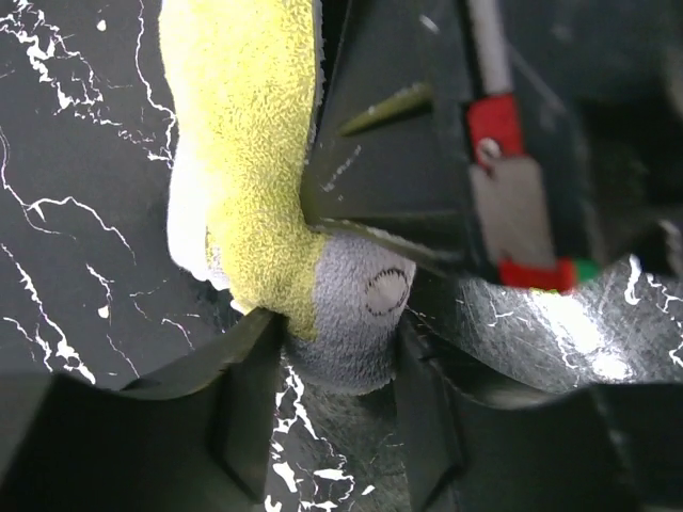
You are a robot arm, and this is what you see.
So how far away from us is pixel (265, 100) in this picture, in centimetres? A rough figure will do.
Around 10 cm.
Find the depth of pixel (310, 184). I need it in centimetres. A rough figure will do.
Around 11 cm.
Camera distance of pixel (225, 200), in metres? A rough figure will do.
Around 0.12 m.
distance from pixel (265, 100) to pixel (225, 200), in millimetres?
Around 31 mm.
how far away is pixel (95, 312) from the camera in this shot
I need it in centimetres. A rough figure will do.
Around 19 cm.
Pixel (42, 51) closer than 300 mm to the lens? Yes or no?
Yes.
